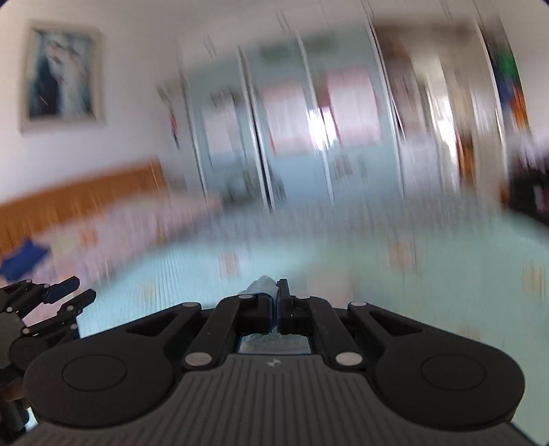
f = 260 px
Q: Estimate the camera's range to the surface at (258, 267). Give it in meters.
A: ~0.820 m
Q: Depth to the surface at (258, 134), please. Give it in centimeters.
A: ~252.7 cm
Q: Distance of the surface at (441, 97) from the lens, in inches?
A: ~88.7 in
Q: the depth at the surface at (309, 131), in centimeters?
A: ~238.2 cm
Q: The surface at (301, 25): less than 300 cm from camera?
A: yes
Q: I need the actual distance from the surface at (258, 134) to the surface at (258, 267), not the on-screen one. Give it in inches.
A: ~79.3 in
